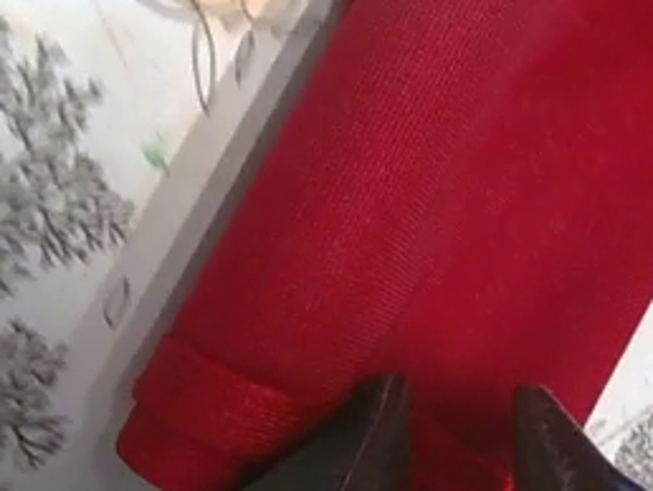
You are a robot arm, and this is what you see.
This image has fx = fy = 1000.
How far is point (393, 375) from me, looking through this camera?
14.2 cm
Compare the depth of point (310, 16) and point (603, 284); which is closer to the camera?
point (310, 16)
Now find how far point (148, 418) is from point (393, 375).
3.6 cm
